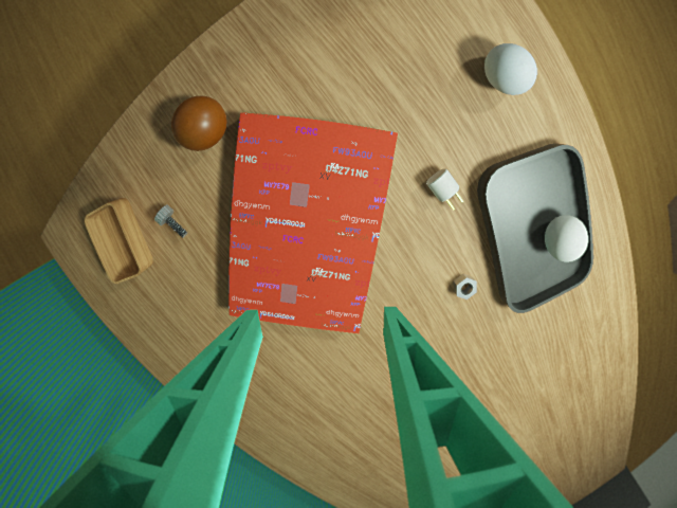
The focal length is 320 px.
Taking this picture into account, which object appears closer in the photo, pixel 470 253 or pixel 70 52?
pixel 470 253

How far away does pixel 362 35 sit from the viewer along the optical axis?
0.28 metres

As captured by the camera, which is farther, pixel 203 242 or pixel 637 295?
pixel 637 295

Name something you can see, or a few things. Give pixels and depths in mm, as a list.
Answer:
- ball (199, 123): 256 mm
- nut (467, 291): 370 mm
- tray (528, 222): 343 mm
- charger (443, 186): 309 mm
- bolt (168, 218): 327 mm
- book (306, 219): 320 mm

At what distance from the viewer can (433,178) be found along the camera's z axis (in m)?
0.32

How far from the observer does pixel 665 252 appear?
1017mm

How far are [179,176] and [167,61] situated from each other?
0.78 m

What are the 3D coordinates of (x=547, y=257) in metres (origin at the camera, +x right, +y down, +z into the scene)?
(0.275, 0.005, 0.359)

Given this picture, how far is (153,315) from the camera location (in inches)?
15.26

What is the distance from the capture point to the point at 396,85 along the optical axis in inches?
11.61

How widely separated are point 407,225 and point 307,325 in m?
0.16

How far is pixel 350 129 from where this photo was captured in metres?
0.29

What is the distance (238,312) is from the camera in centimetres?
35.7

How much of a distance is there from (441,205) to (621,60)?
1.29 metres

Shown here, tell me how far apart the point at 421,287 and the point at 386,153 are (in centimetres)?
16.5

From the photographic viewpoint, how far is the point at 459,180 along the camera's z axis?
0.33m

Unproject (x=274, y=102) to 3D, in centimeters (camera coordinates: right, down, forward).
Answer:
(-6.6, -15.7, 30.0)

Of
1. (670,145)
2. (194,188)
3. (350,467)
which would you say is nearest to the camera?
(194,188)
